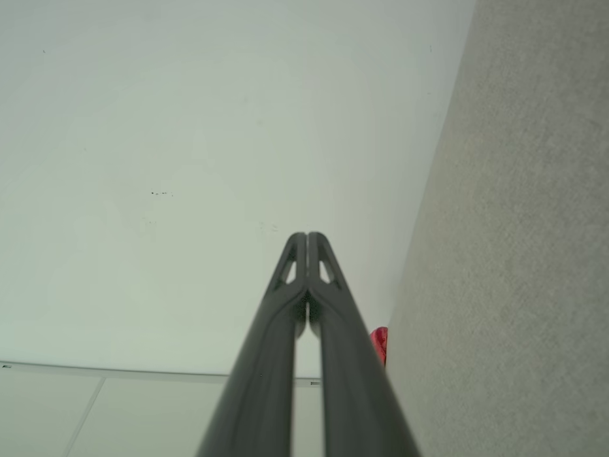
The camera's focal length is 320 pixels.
For pixel [352, 197] and pixel [164, 368], whose distance to the camera is larger?
Answer:
pixel [164, 368]
What is the direct line distance between pixel [31, 99] and pixel [113, 172]?
Answer:
195 millimetres
What is the distance between the camera and pixel [311, 47]?
Answer:
515 millimetres
What's the camera depth reading for pixel [269, 162]?
Answer:
645 millimetres
how far away is pixel [352, 197] from pixel [0, 81]
Answer:
721 millimetres
Would you say pixel [0, 81] sits under 410 millimetres away from the camera? True or false?
Answer:
false
